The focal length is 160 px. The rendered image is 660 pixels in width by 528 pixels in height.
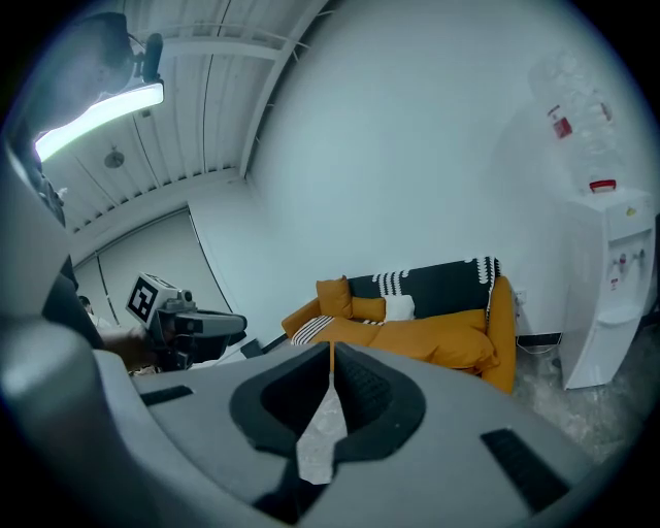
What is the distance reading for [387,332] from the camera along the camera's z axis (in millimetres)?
700

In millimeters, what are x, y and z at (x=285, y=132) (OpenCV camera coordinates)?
(-492, -1377, 1305)

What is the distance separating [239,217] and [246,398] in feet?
8.708

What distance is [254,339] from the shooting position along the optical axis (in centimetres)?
190.6

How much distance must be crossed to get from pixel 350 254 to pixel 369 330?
27.09 inches

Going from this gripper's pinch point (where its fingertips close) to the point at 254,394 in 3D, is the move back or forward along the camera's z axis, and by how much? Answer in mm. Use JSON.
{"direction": "back", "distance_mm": 65}

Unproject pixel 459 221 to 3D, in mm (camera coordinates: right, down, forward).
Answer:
(665, -224, 665)

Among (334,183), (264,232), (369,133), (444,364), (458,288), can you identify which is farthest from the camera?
(264,232)

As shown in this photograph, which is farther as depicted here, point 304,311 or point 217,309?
point 217,309

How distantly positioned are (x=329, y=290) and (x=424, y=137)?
132.8 cm

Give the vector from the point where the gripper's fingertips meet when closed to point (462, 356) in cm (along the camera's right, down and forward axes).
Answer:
(39.5, 22.3, 23.4)

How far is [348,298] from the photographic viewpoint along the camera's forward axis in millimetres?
1323

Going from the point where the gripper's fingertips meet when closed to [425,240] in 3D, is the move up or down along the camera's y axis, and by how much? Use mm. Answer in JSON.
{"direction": "up", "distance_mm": 192}

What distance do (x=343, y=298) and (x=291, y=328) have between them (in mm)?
660

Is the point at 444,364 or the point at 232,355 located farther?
the point at 232,355

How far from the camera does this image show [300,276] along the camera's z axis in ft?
7.292

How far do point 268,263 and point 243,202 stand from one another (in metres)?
1.083

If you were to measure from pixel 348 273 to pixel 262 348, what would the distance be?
5.681 feet

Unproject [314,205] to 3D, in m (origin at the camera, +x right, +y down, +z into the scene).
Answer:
(-0.175, -0.561, 1.438)

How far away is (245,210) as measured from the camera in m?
2.222

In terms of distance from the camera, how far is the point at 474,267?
2.090ft

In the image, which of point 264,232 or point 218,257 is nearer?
point 218,257

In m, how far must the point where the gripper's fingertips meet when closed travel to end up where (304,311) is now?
1.594

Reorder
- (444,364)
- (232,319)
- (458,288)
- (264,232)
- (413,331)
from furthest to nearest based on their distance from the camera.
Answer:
1. (264,232)
2. (458,288)
3. (413,331)
4. (444,364)
5. (232,319)

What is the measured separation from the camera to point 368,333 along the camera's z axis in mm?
822

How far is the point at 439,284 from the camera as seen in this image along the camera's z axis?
794 mm

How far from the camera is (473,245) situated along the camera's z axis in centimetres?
64.9
